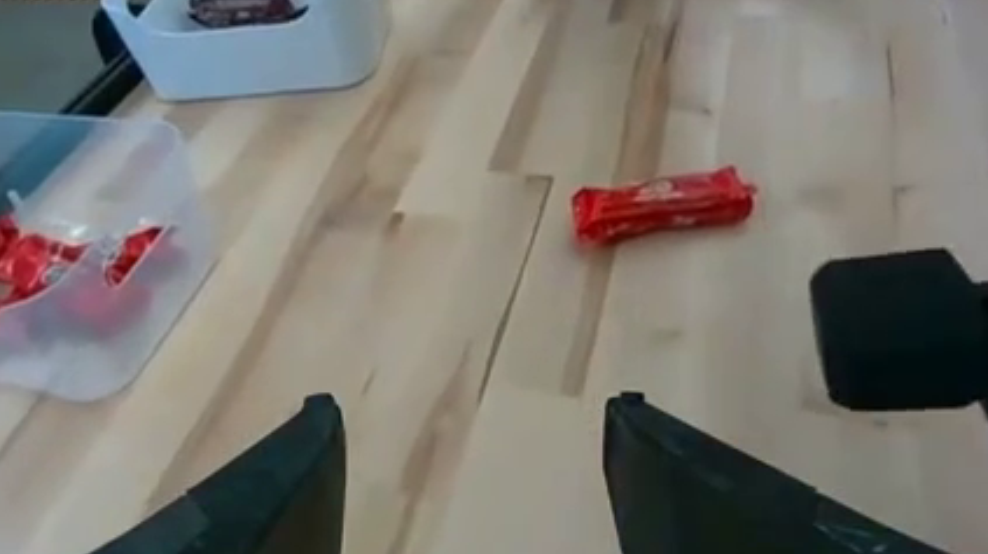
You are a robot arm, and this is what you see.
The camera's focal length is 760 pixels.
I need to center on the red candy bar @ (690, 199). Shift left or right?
Right

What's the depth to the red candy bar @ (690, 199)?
About 0.393 meters

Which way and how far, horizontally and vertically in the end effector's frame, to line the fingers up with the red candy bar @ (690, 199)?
Right: 0.136 meters, down: 0.031 meters

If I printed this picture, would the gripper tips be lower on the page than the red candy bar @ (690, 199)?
Yes

